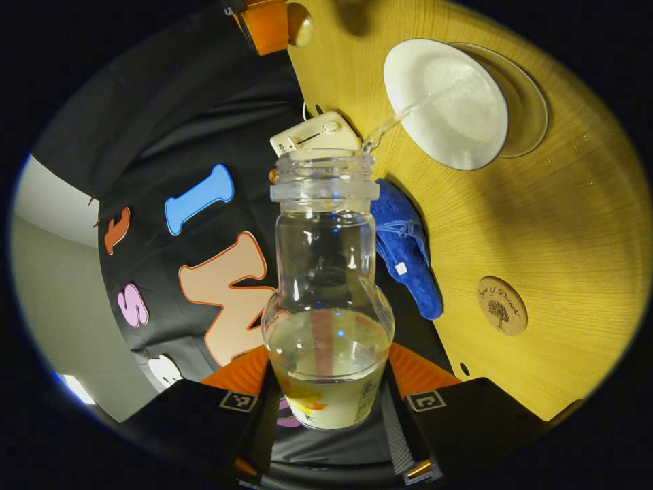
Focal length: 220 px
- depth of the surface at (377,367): 0.088 m
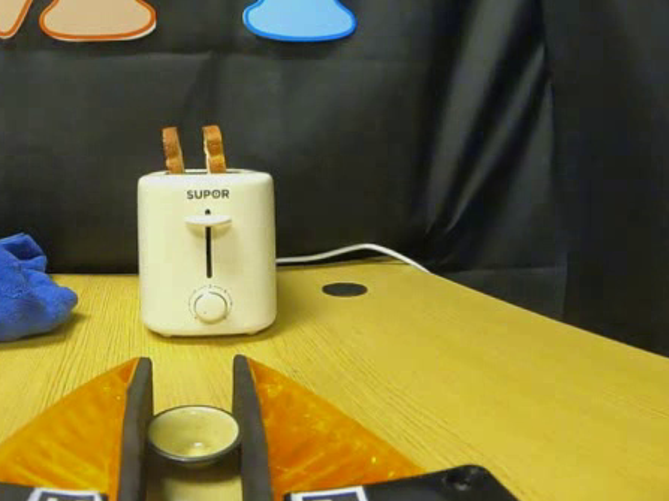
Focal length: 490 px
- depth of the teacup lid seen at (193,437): 0.116 m
